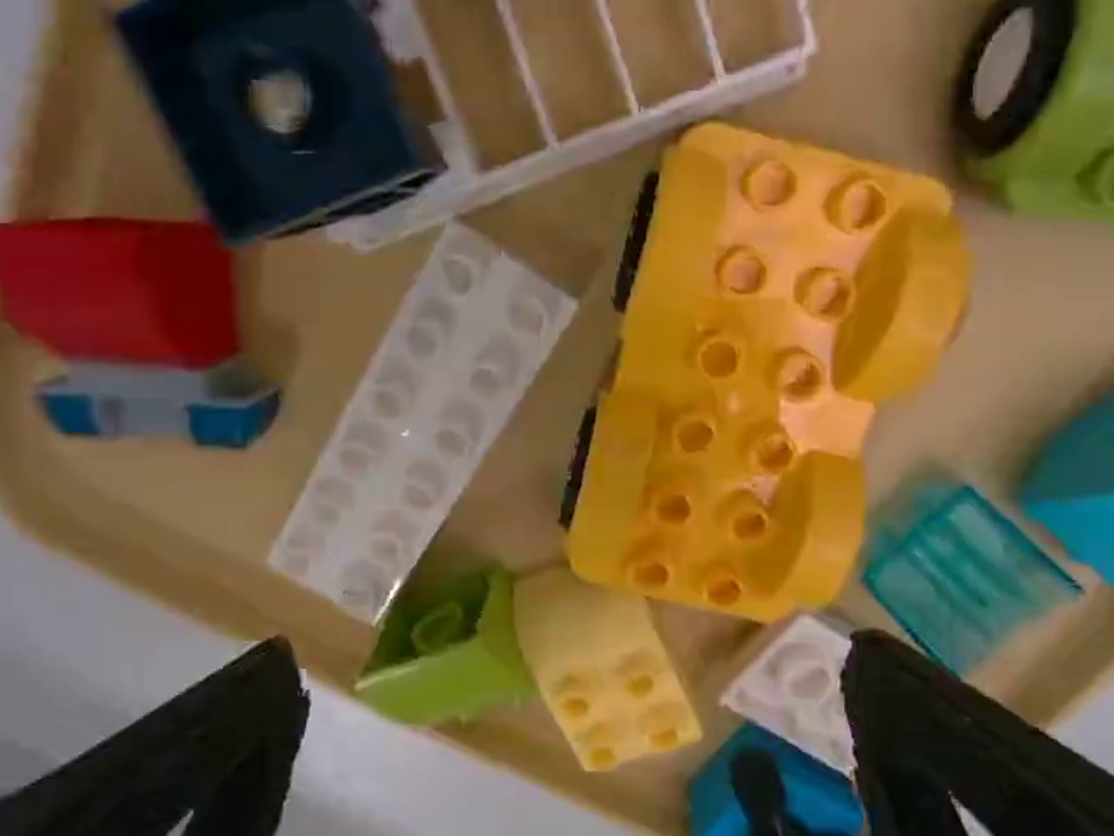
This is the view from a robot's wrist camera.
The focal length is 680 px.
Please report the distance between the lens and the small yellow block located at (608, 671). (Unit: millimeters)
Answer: 162 mm
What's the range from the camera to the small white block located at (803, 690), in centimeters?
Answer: 17.2 cm
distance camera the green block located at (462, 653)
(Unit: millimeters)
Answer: 153 mm
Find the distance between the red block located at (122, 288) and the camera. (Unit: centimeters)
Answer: 12.9 cm
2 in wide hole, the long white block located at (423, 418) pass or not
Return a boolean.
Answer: true
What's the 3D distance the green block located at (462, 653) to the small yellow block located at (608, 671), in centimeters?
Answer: 3.5 cm
